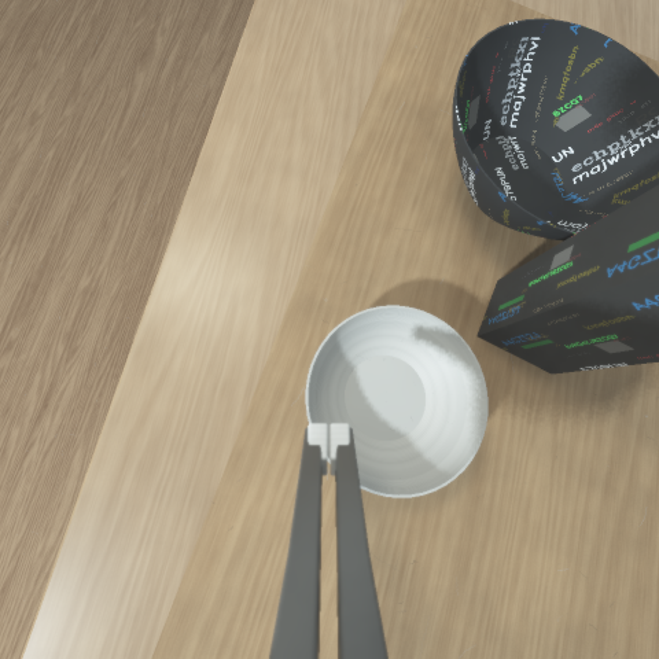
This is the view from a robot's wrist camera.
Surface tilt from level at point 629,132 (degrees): 58°
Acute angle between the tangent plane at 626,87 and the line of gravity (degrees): 26°
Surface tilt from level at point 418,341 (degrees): 41°
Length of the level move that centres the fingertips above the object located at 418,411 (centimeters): 5 cm
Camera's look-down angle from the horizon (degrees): 76°
